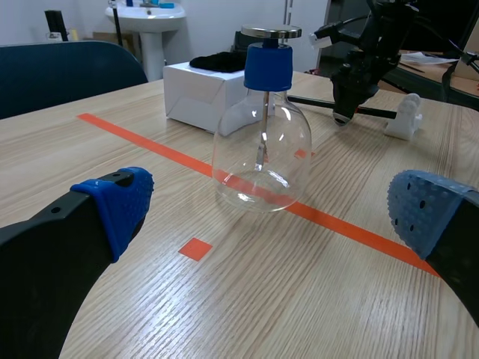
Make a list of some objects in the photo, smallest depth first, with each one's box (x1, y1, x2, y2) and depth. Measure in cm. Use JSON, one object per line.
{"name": "clear glass flask", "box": [213, 89, 311, 212], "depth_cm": 24.5}
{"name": "white cardboard box", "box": [164, 63, 247, 132], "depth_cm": 40.5}
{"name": "black fuzzy cloth", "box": [189, 52, 246, 73], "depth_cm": 42.1}
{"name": "white plastic stand", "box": [384, 93, 423, 141], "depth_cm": 43.3}
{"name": "dark blue chair", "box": [0, 41, 147, 120], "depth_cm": 51.1}
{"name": "white pedestal sink", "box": [106, 1, 186, 82], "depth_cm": 198.4}

